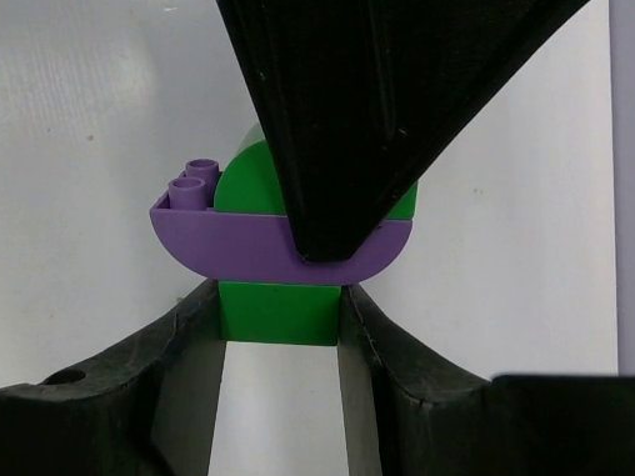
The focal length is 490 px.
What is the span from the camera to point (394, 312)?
377 millimetres

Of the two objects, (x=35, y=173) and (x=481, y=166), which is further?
(x=481, y=166)

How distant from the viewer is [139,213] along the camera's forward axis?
300mm

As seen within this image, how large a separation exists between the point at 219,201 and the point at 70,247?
215 millimetres

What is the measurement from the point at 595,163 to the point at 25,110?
437mm

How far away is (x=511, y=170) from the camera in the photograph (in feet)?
1.304

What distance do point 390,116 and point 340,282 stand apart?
49mm

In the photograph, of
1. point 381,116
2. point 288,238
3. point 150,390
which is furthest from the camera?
point 288,238

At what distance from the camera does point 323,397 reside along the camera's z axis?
0.365m

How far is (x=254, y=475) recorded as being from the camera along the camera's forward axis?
1.163 ft

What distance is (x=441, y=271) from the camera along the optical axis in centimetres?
38.7

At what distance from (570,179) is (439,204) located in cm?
13.2

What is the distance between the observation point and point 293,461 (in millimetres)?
364

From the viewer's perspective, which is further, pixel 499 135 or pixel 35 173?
pixel 499 135

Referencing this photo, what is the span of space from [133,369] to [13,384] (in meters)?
0.269

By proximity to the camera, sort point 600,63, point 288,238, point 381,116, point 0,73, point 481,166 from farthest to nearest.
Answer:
point 600,63, point 481,166, point 0,73, point 288,238, point 381,116

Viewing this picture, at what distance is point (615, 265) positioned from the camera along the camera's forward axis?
1.496 feet

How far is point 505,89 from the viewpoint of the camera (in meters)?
0.385

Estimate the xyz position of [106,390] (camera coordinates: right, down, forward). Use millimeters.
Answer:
(-29, 21, 66)

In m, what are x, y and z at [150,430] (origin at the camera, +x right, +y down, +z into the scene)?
(-0.025, 0.028, 0.072)

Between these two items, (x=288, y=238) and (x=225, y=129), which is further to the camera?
(x=225, y=129)

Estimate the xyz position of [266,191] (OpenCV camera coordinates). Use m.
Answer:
(-0.012, -0.011, 0.114)

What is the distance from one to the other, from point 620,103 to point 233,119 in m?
0.332
